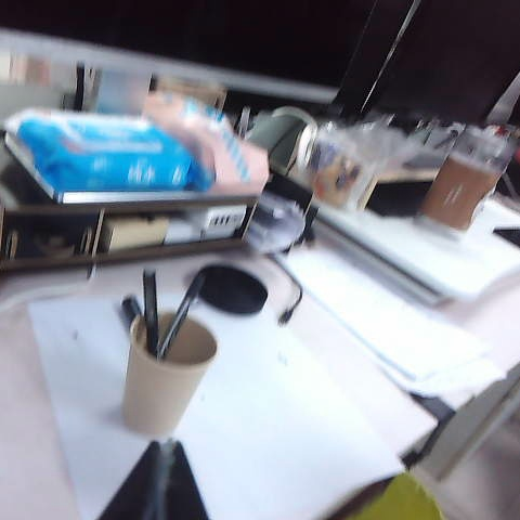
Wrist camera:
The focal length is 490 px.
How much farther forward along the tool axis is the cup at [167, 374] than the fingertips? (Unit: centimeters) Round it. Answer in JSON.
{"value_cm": 22}
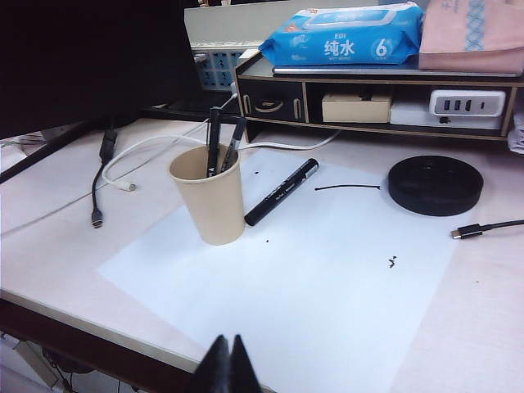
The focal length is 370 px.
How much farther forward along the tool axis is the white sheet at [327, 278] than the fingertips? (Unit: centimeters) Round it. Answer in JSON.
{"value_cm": 20}
